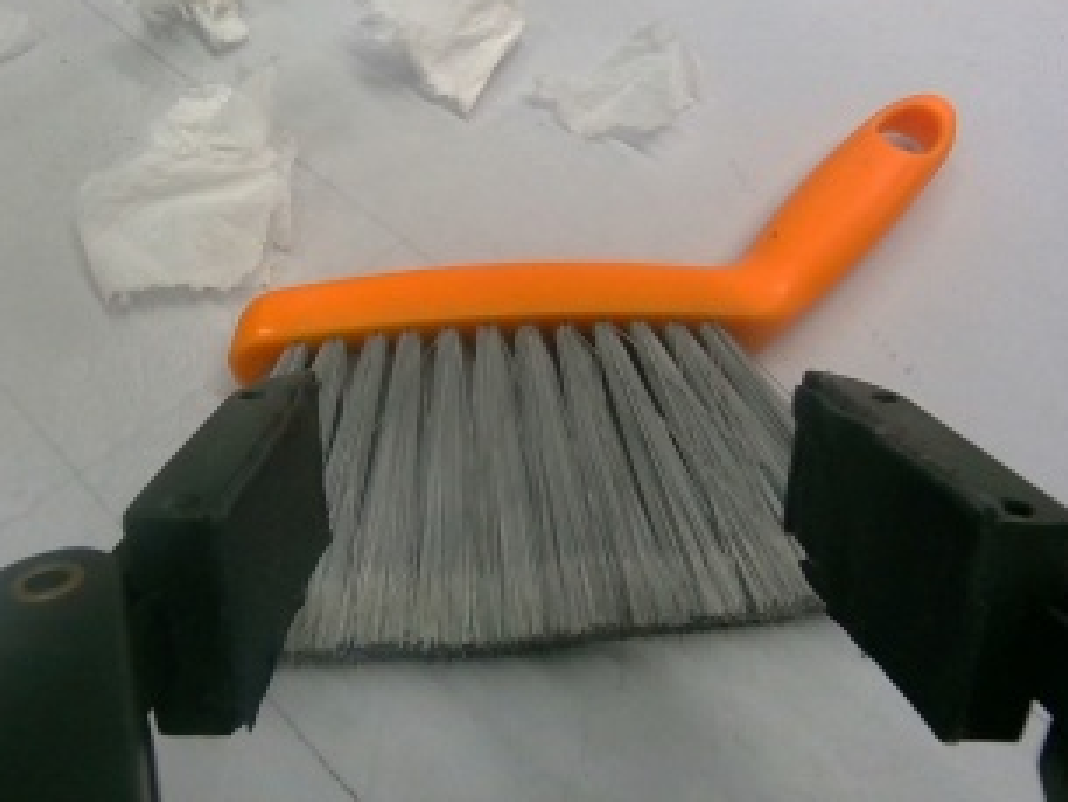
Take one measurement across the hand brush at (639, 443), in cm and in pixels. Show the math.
Real span ≈ 7.6 cm
Edge pixels: (584, 263), (695, 628)
Span in the image = √((695 - 584)² + (628 - 263)²) = 382 px
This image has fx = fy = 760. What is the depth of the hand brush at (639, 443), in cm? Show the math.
Depth = focal length × real span / span in the image = 760 × 7.6 / 382 = 15.1 cm
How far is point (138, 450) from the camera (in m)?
0.156
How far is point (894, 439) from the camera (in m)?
0.078
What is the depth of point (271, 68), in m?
0.222
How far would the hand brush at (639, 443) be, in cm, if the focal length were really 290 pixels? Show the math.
Depth = focal length × real span / span in the image = 290 × 7.6 / 382 = 5.8 cm
